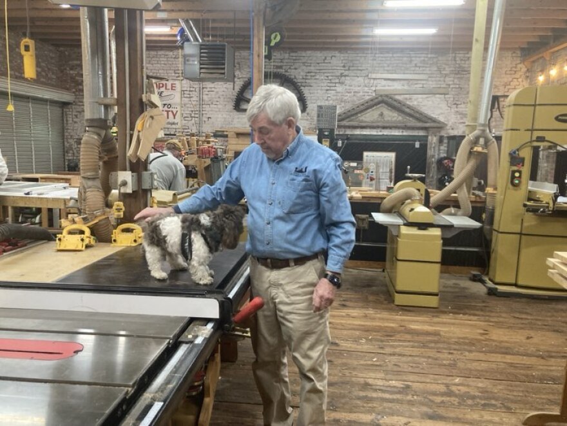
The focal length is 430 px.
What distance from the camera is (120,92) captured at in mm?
2680

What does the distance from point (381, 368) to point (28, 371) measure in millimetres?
2488

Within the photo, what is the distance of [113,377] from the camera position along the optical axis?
1.10m

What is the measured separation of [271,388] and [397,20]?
7207mm

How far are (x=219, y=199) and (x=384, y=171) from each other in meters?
7.28

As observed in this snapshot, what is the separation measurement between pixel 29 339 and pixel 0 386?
0.26 metres

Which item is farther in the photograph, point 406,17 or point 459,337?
point 406,17

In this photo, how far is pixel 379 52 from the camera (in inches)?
375

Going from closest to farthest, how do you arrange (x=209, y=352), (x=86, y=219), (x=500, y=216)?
(x=209, y=352), (x=86, y=219), (x=500, y=216)

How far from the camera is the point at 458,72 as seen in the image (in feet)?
31.0

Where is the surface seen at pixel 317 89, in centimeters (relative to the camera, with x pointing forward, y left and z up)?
(967, -77, 277)

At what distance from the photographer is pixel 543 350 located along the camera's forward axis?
134 inches

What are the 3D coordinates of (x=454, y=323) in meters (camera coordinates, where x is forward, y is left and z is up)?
(3.94, -1.56, -1.00)

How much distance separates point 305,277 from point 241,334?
372 mm

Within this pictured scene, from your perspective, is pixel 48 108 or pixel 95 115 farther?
pixel 48 108

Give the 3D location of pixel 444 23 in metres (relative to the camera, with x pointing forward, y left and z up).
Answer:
(7.60, -2.84, 3.33)

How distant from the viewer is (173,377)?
121 cm

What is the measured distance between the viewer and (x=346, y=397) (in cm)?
272

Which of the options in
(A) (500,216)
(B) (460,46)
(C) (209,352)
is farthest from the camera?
(B) (460,46)

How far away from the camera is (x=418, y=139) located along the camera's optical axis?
9.32 meters

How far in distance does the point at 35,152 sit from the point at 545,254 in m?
9.63

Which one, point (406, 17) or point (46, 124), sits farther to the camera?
point (46, 124)

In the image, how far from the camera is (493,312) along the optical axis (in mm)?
4195
